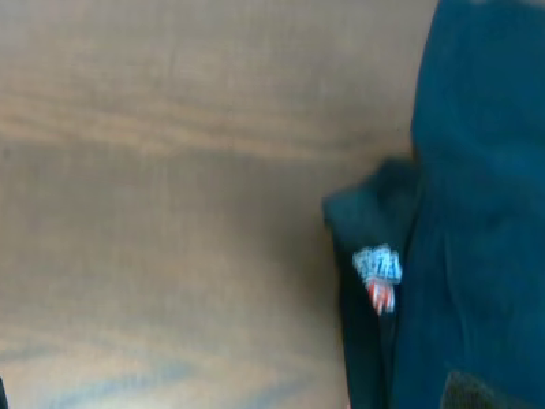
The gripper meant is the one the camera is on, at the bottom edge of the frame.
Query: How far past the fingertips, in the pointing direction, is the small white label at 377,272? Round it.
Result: Around 21 centimeters to go.
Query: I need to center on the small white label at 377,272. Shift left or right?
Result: From what I can see, right.
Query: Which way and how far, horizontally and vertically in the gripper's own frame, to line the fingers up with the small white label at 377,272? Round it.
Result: Move the gripper 11 centimeters to the right and 8 centimeters down.
